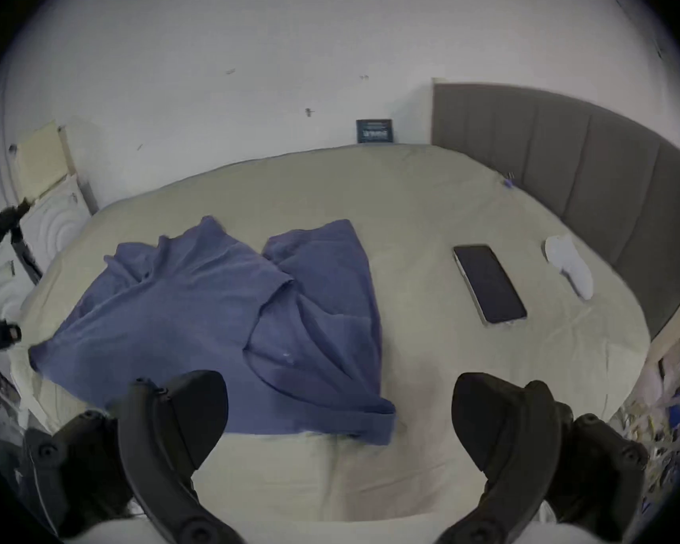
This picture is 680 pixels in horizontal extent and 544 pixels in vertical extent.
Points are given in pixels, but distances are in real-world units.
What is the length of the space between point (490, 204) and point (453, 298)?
291 mm

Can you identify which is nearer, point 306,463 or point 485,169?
point 306,463

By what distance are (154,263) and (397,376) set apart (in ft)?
1.431

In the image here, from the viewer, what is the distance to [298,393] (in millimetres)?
189

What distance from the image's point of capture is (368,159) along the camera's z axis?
2.235 feet

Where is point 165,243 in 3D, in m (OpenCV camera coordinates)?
(-0.350, -0.056, 0.361)

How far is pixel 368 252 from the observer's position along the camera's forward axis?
13.27 inches

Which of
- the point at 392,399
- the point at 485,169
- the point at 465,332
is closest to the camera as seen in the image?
the point at 392,399

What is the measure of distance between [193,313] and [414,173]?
596 millimetres

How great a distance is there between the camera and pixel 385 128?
3.077 feet

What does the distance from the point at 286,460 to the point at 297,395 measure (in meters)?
0.065

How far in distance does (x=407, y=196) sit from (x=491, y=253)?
22.4 centimetres

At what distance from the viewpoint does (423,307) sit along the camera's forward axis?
26.0 cm

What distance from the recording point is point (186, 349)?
0.739 feet

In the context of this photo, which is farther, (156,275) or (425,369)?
(156,275)

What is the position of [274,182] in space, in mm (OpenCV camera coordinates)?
(-187, -252, 592)

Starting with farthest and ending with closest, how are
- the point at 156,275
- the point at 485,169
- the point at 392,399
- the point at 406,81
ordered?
1. the point at 406,81
2. the point at 485,169
3. the point at 156,275
4. the point at 392,399

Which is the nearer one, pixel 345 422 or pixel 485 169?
pixel 345 422

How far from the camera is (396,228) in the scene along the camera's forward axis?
37.5cm

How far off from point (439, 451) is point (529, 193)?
0.575 m

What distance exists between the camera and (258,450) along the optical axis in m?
0.157

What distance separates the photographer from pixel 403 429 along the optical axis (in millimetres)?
167

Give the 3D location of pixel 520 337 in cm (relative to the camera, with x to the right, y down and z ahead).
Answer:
(22.0, 8.2, 21.1)
